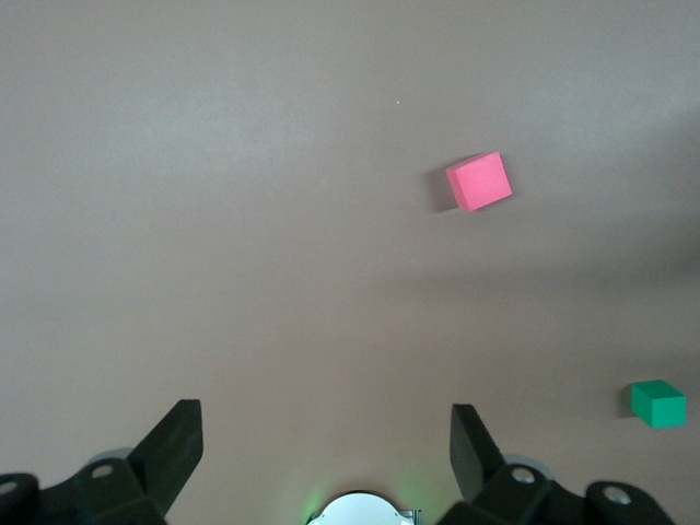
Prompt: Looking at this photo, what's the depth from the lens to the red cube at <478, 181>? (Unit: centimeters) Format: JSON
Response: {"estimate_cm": 54.9}

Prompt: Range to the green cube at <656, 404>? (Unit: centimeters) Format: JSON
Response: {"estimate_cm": 63.0}

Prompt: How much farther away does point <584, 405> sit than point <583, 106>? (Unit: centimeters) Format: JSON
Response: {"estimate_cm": 10.6}

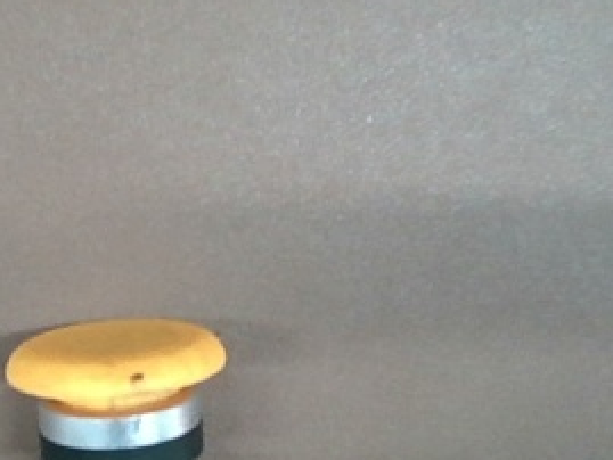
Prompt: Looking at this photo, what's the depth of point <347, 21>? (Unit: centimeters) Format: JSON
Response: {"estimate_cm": 18.1}

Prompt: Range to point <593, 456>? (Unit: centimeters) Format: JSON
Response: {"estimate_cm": 20.2}

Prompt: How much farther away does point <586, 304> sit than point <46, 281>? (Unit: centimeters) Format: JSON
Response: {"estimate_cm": 3.4}

